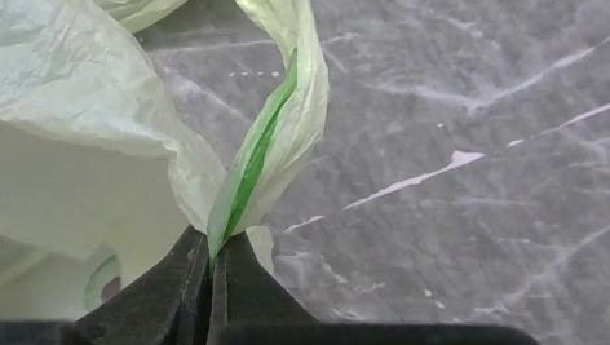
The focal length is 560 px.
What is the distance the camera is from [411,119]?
38.7cm

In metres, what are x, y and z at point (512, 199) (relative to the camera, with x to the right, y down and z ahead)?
(0.135, 0.018, 0.387)

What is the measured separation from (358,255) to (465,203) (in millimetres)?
79

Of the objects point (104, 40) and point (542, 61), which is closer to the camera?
point (104, 40)

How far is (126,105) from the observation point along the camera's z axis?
13.0 cm

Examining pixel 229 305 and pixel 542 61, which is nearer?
pixel 229 305

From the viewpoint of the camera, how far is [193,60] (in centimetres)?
37.6

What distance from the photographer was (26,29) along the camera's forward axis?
129 millimetres

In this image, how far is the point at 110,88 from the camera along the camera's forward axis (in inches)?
5.14

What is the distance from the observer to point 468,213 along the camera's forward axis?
382 mm

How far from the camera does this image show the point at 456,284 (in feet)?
1.225

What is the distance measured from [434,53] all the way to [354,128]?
78 millimetres

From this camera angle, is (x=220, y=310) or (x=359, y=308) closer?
(x=220, y=310)

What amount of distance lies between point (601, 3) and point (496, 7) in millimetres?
75

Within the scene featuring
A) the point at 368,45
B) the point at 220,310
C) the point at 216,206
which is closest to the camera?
the point at 220,310

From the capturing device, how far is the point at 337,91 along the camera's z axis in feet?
1.262

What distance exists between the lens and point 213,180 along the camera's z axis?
4.94 inches

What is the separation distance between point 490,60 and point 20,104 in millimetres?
341

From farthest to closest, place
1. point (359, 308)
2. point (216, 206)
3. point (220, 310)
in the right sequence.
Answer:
point (359, 308), point (216, 206), point (220, 310)

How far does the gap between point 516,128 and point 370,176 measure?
0.105m

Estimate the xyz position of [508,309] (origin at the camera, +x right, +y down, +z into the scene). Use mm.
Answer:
(128, 87, 375)

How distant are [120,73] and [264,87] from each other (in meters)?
0.249

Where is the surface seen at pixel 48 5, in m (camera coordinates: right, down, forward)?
(-0.062, -0.040, 0.129)
